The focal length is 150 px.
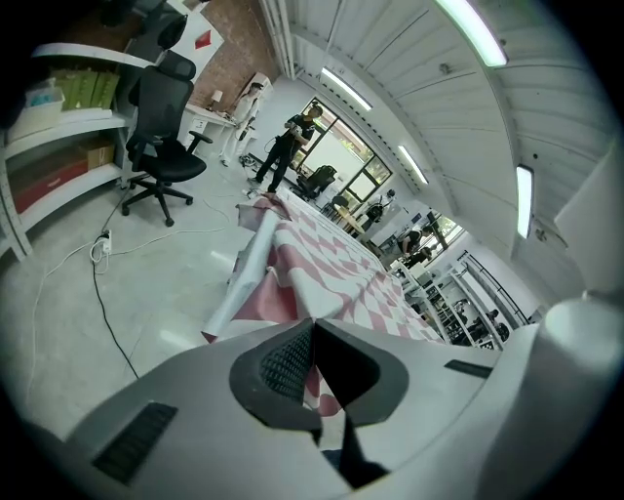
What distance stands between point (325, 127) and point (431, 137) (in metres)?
3.388

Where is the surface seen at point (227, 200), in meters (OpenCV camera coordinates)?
(-1.189, -0.676, 1.826)

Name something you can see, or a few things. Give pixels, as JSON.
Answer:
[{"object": "cloth", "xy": [331, 283]}]

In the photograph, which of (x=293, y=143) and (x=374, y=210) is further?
(x=374, y=210)

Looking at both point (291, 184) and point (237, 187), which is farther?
point (291, 184)

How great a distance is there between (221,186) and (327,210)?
3.521 m

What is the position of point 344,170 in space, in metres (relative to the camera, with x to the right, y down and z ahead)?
(1.117, -2.892, 4.983)

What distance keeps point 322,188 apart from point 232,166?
6.971ft

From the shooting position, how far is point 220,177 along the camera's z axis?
2.107 metres

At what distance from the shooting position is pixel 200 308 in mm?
836

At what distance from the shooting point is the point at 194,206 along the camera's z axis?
4.428ft

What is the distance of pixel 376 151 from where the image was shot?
179.76 inches

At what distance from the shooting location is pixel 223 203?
1733 mm

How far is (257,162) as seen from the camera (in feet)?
13.855

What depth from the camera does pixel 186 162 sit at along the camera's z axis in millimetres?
903

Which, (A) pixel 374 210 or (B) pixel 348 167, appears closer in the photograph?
(A) pixel 374 210

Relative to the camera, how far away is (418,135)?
2310 millimetres

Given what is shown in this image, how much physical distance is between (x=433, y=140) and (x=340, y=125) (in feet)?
10.421
